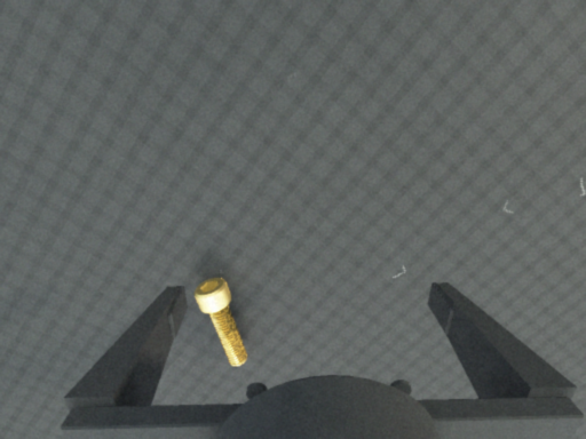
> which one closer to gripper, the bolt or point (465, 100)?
bolt
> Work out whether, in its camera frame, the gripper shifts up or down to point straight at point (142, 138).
up
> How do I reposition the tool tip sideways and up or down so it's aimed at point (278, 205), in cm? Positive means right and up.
-1.3, 2.2
